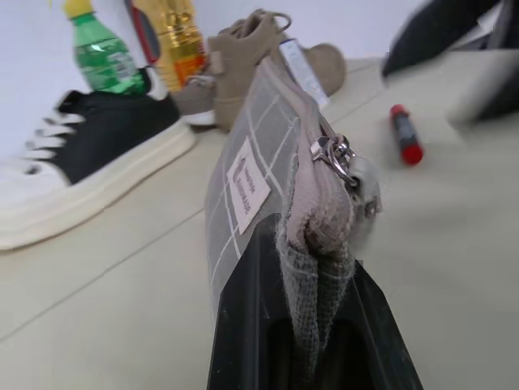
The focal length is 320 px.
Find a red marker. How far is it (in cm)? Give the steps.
Location: (404, 134)
Opposite edges: (395, 138), (416, 131)
Size in pixels = √((416 - 395)² + (138 - 131)²) = 22 px
True size ≈ 1.8 cm
Depth = focal length × true size / size in pixels = 320 × 1.8 / 22 = 26.2 cm
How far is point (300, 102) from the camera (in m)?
0.118
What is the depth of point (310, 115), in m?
0.105
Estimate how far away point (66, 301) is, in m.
0.223
